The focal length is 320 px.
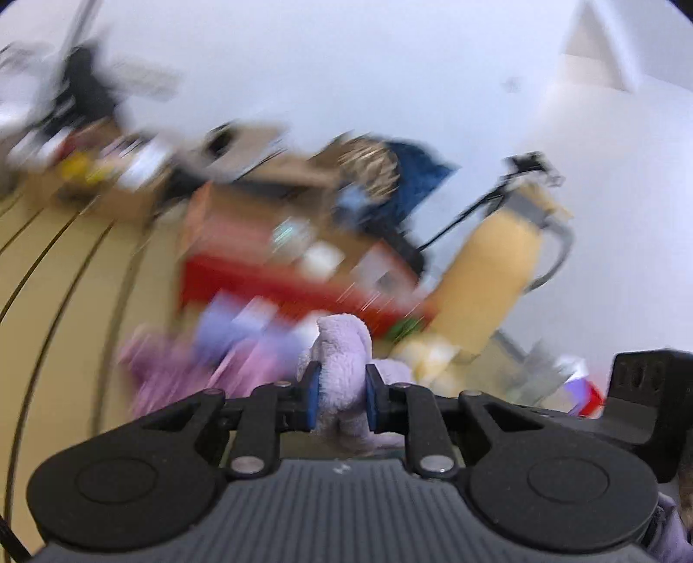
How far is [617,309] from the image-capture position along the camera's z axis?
134.2cm

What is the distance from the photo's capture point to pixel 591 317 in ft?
4.895

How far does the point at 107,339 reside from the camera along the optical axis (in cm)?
21.8

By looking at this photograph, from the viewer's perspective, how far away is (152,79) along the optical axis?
67.4 centimetres

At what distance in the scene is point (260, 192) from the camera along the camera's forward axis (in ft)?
1.715

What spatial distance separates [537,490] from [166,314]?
1.051 feet

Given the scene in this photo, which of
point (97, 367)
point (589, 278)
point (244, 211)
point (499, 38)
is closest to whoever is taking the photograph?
point (97, 367)

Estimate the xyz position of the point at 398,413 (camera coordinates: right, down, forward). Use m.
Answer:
(0.017, 0.039, 0.096)

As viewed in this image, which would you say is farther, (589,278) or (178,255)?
(589,278)

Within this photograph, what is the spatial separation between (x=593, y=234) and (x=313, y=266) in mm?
1917

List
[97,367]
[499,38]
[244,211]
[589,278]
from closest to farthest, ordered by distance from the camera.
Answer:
[97,367] < [244,211] < [499,38] < [589,278]

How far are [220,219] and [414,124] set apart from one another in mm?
929

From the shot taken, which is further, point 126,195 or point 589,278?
point 589,278

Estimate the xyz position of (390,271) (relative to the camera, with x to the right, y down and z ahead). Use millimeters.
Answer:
(78, -33, 545)

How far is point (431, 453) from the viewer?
0.208 feet

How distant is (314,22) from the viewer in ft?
2.458

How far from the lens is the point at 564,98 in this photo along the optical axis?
1.703 m

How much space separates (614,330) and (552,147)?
4.480 feet

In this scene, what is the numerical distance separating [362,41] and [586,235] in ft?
5.628

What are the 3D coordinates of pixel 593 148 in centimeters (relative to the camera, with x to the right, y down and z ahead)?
(164.6, -94.3, 150.0)

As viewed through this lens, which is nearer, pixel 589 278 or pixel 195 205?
pixel 195 205

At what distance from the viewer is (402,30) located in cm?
84.4

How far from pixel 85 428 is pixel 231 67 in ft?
3.238
